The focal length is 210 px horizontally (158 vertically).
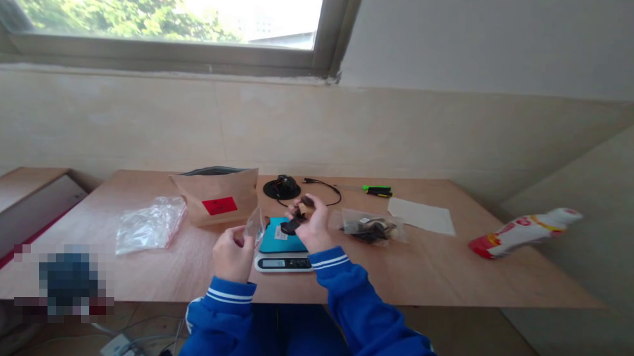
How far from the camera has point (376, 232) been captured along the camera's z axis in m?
0.512

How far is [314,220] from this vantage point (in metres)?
0.352

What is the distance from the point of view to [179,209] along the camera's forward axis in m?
0.491

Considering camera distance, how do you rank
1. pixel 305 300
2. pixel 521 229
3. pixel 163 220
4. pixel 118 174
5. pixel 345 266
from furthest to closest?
pixel 118 174 → pixel 521 229 → pixel 163 220 → pixel 305 300 → pixel 345 266

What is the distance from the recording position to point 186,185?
1.190ft

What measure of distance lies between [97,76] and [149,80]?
0.125 metres

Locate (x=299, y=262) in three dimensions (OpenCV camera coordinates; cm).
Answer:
(-3.7, 24.8, 42.8)

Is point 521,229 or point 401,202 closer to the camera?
point 521,229

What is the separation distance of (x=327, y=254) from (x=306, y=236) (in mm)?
49

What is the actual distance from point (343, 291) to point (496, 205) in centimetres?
103.9

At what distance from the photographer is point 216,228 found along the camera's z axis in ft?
1.577

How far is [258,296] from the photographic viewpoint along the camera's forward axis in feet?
1.198

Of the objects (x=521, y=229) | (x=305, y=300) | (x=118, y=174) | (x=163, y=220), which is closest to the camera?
(x=305, y=300)

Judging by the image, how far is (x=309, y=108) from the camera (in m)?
0.594

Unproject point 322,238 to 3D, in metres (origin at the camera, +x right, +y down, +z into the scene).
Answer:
(0.008, 0.133, 0.336)

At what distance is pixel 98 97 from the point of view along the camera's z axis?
46.7 cm

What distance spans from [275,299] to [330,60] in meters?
0.704

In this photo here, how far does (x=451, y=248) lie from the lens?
573 mm

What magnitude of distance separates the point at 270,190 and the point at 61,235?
55.1cm

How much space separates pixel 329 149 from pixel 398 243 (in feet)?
1.358

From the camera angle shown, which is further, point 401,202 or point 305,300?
point 401,202

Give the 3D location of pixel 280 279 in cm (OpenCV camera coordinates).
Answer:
(-7.6, 28.6, 40.0)

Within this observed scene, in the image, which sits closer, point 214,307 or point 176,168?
point 214,307
